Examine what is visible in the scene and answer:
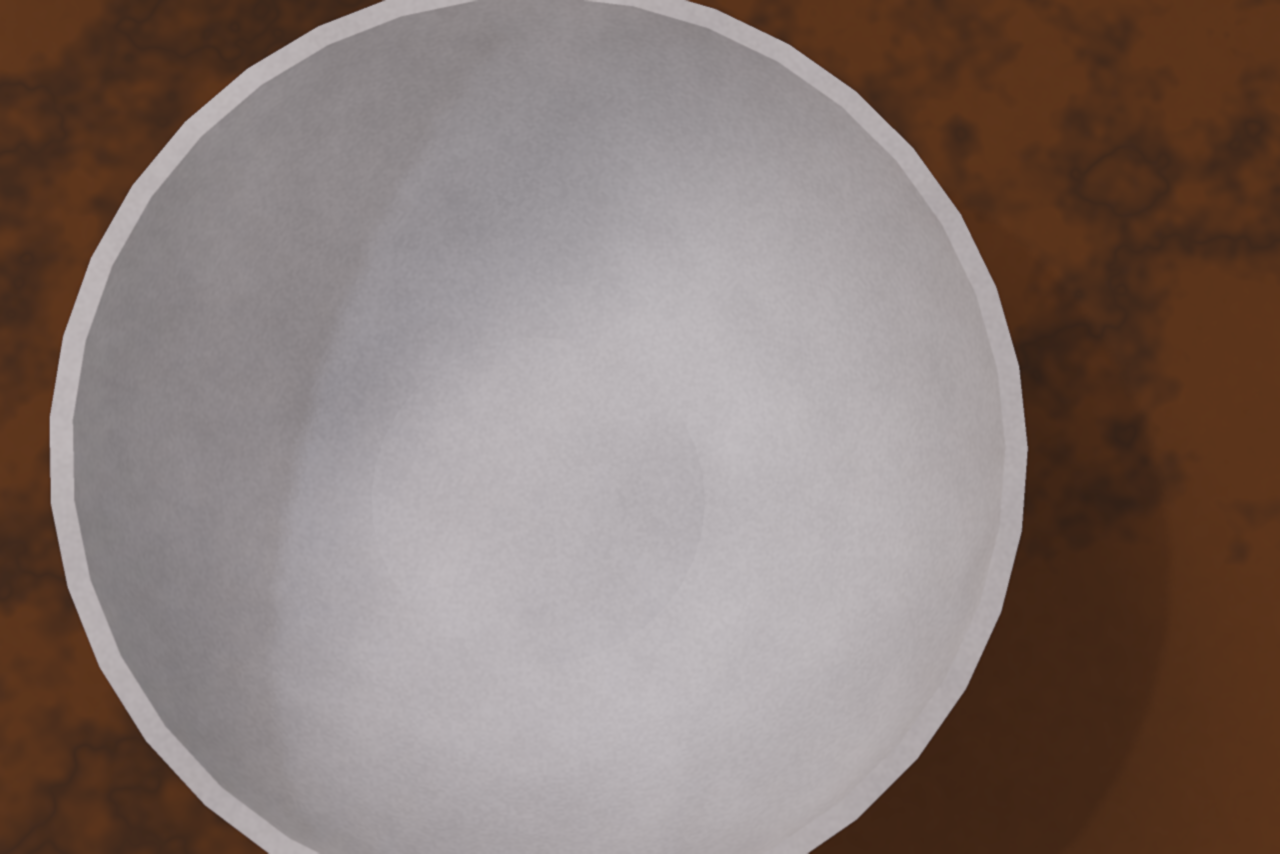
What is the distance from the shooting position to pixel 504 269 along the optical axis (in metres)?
0.368

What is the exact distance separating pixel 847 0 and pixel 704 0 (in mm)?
23

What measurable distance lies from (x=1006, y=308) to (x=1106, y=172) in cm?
2.9

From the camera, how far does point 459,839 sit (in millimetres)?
331

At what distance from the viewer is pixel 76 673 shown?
358 mm

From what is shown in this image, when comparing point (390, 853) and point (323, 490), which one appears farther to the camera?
point (323, 490)

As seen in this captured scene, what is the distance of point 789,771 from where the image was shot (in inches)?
13.09

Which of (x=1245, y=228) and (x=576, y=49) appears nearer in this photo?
(x=576, y=49)

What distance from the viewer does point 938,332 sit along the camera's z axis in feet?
1.110

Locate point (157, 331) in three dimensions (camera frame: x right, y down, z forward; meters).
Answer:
(-0.068, -0.014, 0.337)

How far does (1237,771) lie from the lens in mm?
364

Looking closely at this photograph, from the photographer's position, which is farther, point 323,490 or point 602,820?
point 323,490

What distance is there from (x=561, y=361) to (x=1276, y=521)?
0.378ft

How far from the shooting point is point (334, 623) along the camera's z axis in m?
0.355

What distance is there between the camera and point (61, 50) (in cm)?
37.9

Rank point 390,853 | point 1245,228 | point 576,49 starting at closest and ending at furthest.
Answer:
point 390,853, point 576,49, point 1245,228

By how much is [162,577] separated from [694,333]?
0.091 meters

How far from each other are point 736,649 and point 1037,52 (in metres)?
0.112

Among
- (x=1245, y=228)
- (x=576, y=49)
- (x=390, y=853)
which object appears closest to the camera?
(x=390, y=853)

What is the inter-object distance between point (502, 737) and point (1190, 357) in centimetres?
12.5

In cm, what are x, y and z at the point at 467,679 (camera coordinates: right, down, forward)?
(-2.6, 3.8, 35.6)

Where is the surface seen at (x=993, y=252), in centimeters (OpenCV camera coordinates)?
(5.7, -2.8, 38.0)

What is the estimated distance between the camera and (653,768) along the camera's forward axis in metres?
0.346
